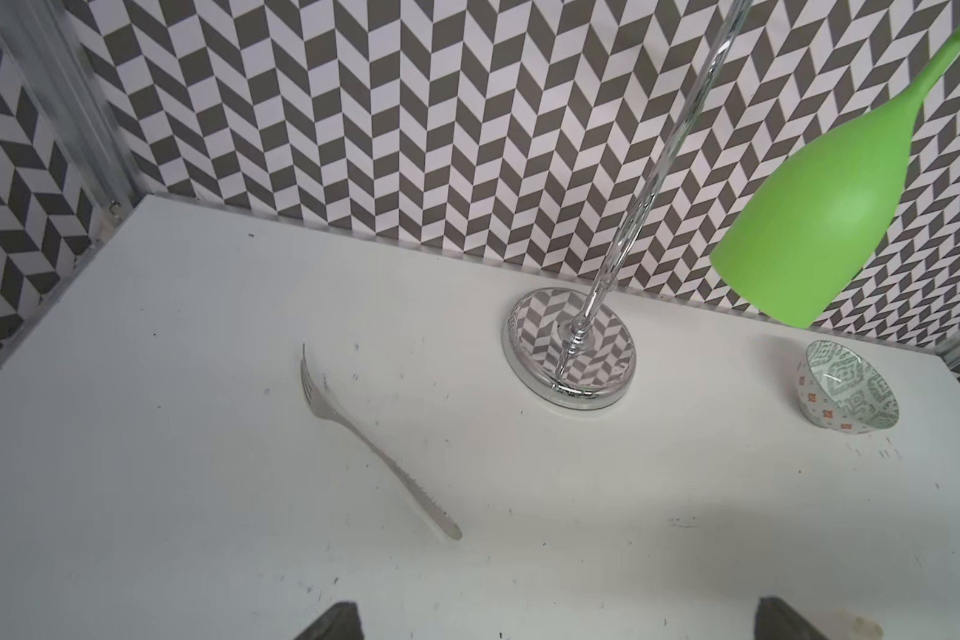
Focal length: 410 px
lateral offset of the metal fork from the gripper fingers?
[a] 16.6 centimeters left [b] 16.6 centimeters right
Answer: [a] 16.6 centimeters left
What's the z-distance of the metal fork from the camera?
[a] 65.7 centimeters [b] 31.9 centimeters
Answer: [b] 31.9 centimeters
